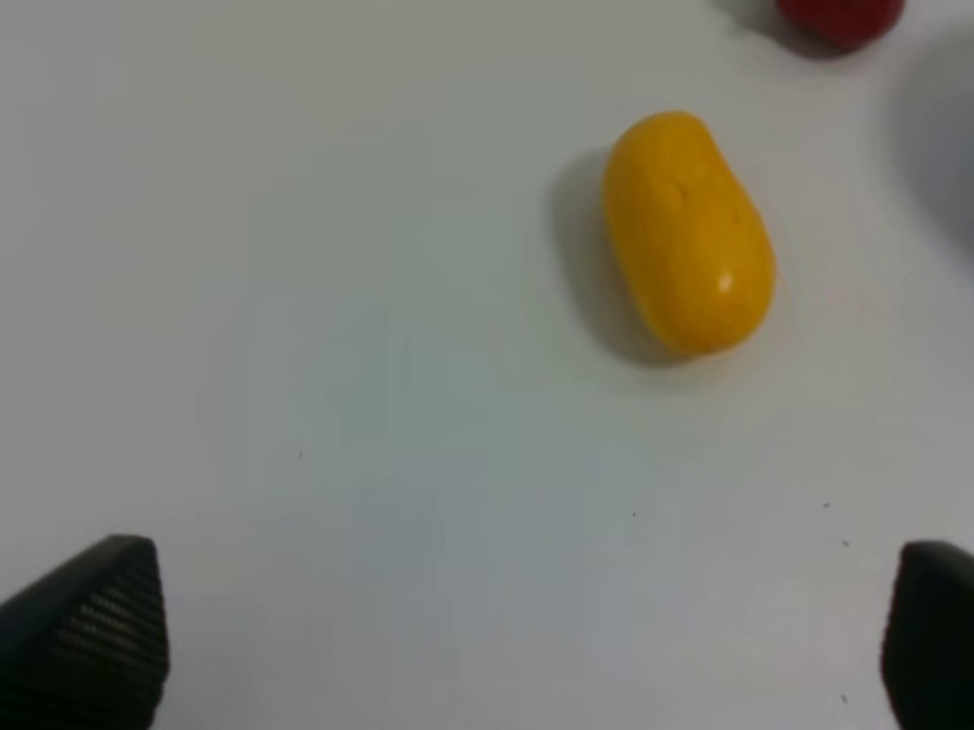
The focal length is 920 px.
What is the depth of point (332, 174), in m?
0.438
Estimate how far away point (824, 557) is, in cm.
35.6
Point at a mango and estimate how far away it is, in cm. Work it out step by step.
Location: (688, 234)
Edge pixels: (641, 122), (732, 346)
Apparent span = sqrt((732 - 641)^2 + (346 - 122)^2) = 242 px
Actual span: about 10.2 cm
Depth = focal length * actual span / apparent span = 920 * 10.2 / 242 = 38.8 cm
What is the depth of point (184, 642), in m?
0.330
